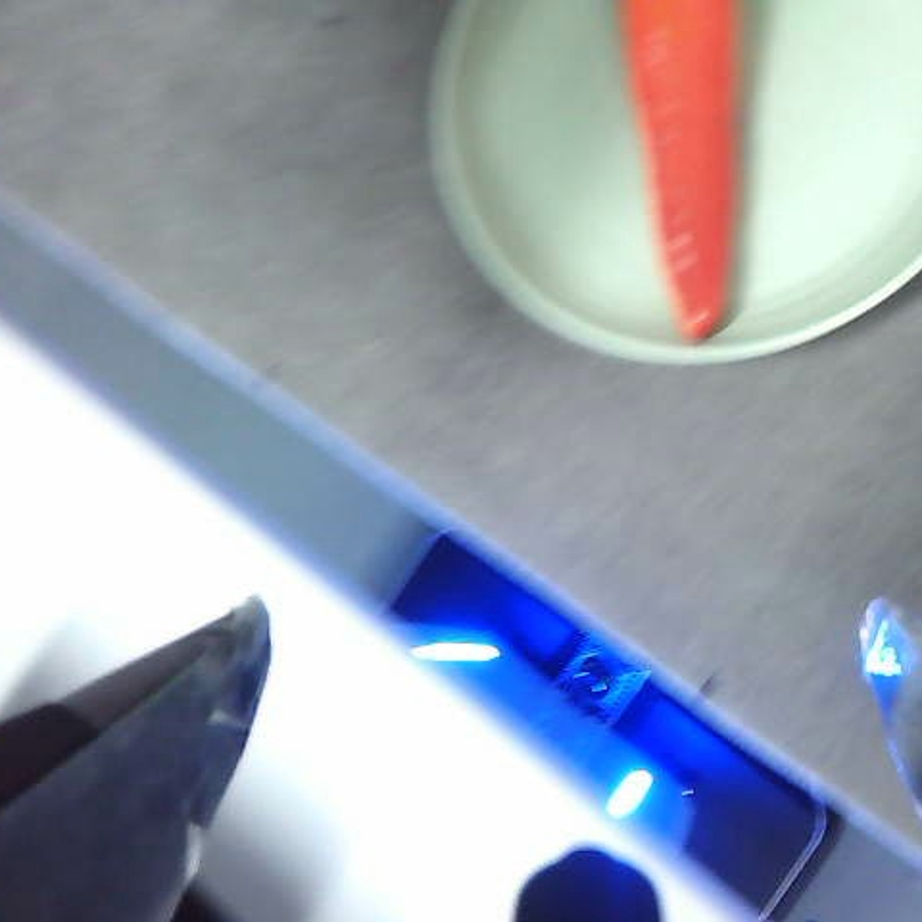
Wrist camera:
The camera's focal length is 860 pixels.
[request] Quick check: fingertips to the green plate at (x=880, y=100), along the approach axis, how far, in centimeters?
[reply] 21.5
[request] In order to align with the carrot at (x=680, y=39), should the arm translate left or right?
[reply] right
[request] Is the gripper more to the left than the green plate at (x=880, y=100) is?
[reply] Yes
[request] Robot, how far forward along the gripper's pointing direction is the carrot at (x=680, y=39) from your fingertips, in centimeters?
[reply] 20.9
